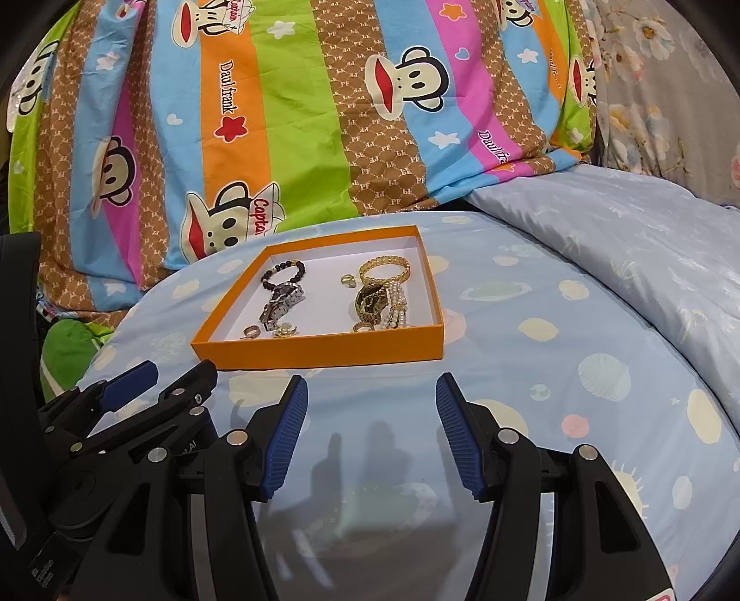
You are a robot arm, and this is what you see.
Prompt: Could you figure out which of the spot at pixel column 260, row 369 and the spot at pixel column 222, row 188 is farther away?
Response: spot at pixel column 222, row 188

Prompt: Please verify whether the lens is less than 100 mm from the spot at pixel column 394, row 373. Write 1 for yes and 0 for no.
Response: 0

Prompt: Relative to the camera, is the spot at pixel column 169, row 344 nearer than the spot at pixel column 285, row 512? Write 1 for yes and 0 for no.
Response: 0

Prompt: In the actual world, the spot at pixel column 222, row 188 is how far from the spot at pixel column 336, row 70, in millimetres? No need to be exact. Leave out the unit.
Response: 353

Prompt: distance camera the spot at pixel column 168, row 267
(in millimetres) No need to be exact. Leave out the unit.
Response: 456

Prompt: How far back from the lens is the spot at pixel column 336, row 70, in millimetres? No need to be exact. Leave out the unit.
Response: 450

